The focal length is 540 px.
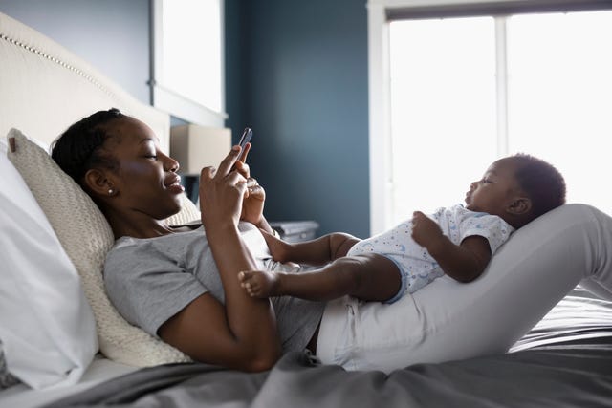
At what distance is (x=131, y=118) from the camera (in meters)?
1.29

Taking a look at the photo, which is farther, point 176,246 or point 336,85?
point 336,85

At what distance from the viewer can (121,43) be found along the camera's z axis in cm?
263

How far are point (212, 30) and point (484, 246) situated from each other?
10.5ft

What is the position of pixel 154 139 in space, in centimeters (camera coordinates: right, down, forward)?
(-37, -15, 129)

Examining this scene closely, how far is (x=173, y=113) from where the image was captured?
311 centimetres

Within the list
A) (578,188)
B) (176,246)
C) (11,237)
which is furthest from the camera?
(578,188)

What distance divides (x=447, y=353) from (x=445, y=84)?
3.61 m

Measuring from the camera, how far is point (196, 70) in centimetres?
356

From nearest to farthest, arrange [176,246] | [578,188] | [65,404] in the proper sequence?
1. [65,404]
2. [176,246]
3. [578,188]

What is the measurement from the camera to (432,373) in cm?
90

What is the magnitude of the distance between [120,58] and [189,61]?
0.86 meters

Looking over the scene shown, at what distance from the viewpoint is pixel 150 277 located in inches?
39.3

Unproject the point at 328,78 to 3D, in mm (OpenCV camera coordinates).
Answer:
(181, -1009, 4316)

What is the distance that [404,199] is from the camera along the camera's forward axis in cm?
433

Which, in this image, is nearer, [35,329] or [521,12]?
[35,329]

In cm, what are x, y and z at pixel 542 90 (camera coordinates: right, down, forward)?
(186, -89, 421)

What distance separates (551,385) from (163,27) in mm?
2811

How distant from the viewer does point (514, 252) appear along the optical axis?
1070mm

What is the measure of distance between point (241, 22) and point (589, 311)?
144 inches

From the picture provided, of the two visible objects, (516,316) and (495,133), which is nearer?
(516,316)

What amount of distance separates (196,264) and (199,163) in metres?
1.87

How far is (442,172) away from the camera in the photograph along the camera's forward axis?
168 inches
